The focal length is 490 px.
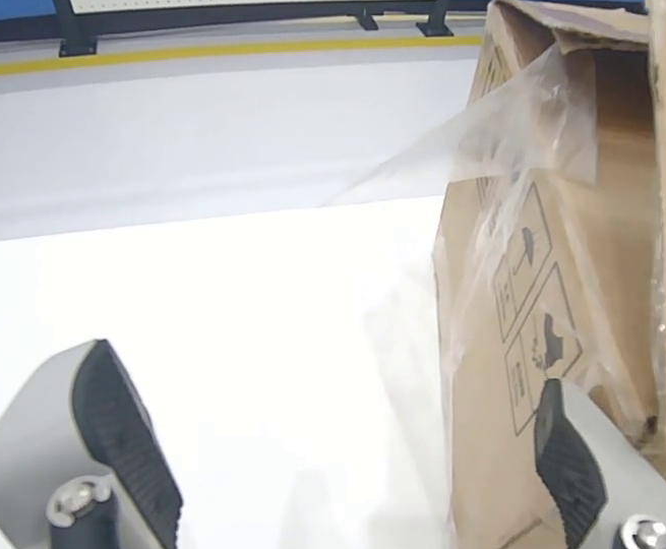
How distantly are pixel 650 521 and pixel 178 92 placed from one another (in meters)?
1.988

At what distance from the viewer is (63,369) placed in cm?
9.4

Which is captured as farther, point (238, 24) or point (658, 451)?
point (238, 24)

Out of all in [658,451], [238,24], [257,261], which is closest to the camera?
[658,451]

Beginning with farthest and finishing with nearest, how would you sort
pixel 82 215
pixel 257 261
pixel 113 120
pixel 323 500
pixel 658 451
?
1. pixel 113 120
2. pixel 82 215
3. pixel 257 261
4. pixel 323 500
5. pixel 658 451

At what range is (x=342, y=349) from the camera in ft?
0.989

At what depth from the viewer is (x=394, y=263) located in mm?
355

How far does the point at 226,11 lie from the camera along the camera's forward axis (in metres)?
2.129

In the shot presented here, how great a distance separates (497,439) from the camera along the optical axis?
17.4 centimetres

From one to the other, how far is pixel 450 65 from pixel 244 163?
3.458 ft

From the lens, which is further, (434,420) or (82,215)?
(82,215)

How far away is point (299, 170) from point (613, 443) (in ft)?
4.943

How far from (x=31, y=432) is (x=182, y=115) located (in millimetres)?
1799

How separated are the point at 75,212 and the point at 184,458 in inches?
51.34

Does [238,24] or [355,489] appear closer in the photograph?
[355,489]

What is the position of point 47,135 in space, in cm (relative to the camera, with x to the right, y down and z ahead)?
(-89.7, -43.2, 162.3)

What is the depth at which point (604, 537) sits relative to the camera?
7.0cm

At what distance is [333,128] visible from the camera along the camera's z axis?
5.662ft

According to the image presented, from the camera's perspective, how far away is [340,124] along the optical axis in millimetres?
1746

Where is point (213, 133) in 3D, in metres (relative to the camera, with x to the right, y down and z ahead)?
(-0.384, -0.449, 1.669)

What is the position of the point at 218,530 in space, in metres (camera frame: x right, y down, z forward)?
(-0.057, 0.125, 0.223)

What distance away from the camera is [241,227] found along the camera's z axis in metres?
0.376

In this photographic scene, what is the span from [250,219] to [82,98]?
170.6 centimetres
